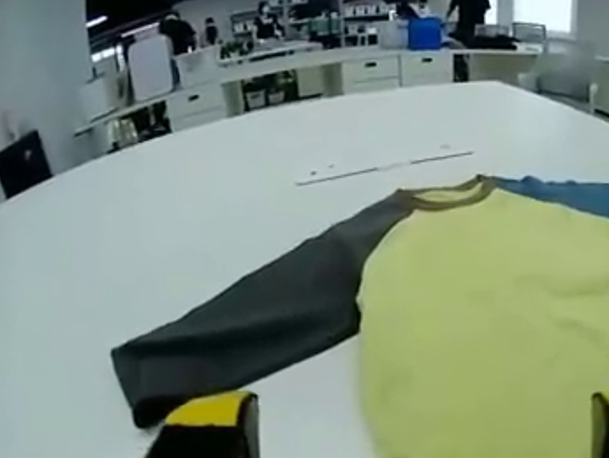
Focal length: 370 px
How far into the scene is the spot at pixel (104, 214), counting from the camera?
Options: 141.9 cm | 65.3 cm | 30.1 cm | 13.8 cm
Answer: 65.3 cm
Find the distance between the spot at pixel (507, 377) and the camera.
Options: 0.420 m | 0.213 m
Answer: 0.213 m
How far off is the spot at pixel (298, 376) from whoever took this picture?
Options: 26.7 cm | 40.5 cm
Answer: 26.7 cm
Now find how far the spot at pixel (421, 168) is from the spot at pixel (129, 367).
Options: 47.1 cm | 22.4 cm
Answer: 47.1 cm
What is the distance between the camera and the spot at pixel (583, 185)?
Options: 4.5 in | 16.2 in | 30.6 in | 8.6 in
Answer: 16.2 in
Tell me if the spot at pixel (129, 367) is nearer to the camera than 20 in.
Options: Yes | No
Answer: Yes
